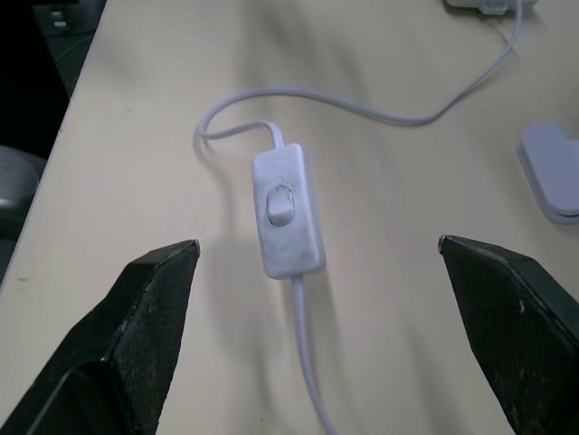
**Question:** How distant is the surface at (x=318, y=104) from the surface at (x=546, y=277)?
**Answer:** 22.5 centimeters

**Question:** Is the camera more than 3 centimeters away from the surface at (x=128, y=295)? Yes or no?
**Answer:** Yes

**Question:** Where along the depth axis is the surface at (x=318, y=104), counting from the camera?
**Answer:** 27.1 centimeters

**Question:** depth from camera for the switch seen at (x=287, y=213)
**Answer:** 14.7 centimeters

**Question:** Pick the farther one: the surface at (x=546, y=277) or the surface at (x=232, y=35).
**Answer:** The surface at (x=232, y=35)

**Question:** Compute the depth of the surface at (x=236, y=319) in camera coordinates.
**Answer:** 19.0 centimeters

**Question:** Identify the one closer to the camera: the surface at (x=288, y=275) or the surface at (x=530, y=415).
**Answer:** The surface at (x=530, y=415)

